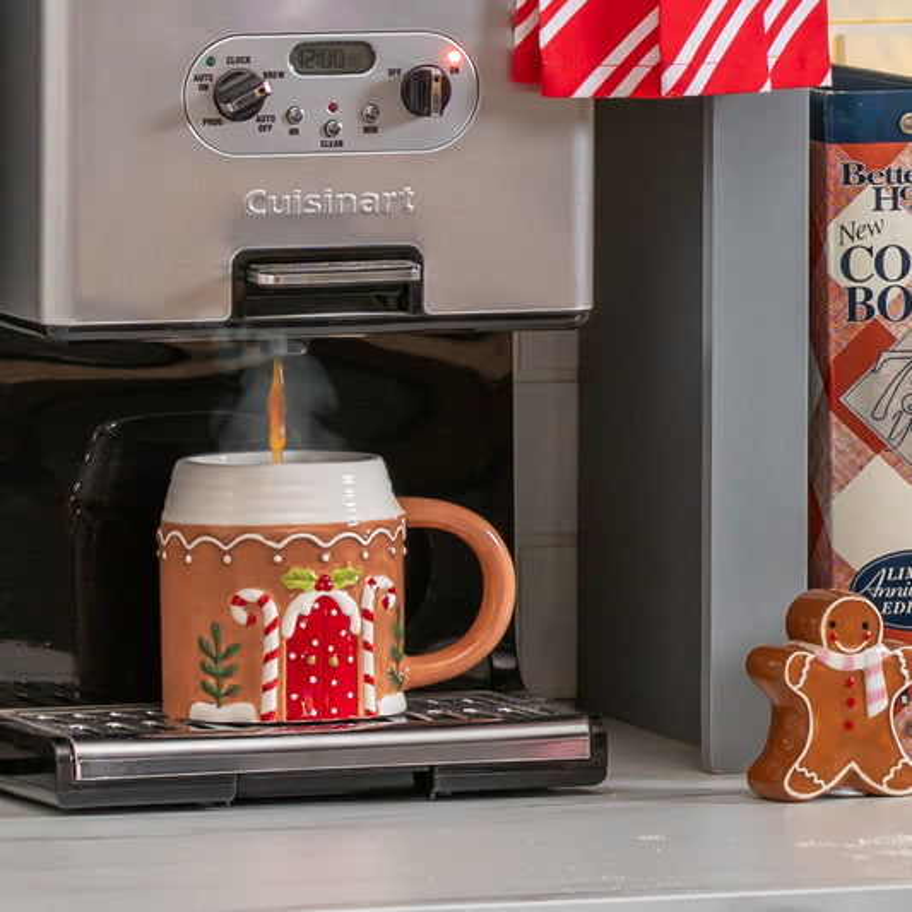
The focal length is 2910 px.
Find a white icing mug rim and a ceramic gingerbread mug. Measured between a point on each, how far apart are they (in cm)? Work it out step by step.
White icing mug rim: pixel (279, 490), depth ≈ 108.8 cm
Ceramic gingerbread mug: pixel (305, 589), depth ≈ 108.3 cm
Offset across the image ≈ 3.8 cm
Depth offset = 108.8 − 108.3 = 0.5 cm
Straight-line distance = √(offset across the image² + depth offset²) = √(3.8² + 0.5²) = 3.8 cm
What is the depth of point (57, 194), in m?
1.062
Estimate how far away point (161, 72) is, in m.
1.063
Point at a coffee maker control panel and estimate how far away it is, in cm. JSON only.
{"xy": [331, 94], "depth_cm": 107.7}
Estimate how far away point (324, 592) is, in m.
1.085
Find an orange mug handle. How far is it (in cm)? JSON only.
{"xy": [490, 596], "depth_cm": 113.5}
